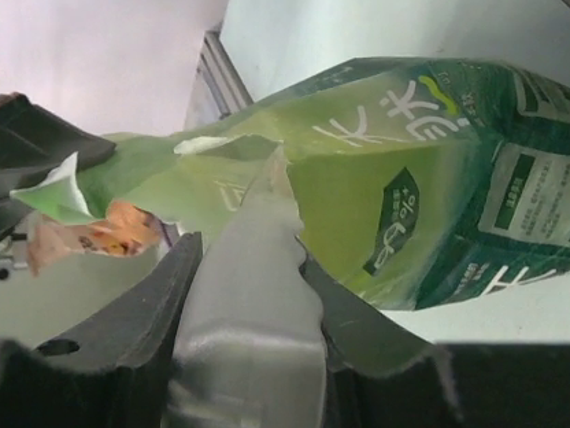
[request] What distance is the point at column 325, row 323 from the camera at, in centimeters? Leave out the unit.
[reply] 8.6
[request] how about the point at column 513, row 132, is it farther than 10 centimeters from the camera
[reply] yes
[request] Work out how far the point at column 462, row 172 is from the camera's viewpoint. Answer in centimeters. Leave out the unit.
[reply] 23.6
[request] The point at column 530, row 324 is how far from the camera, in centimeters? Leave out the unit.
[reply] 36.3
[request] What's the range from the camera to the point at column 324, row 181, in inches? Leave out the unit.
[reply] 8.2
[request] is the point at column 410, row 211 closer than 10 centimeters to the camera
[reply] no
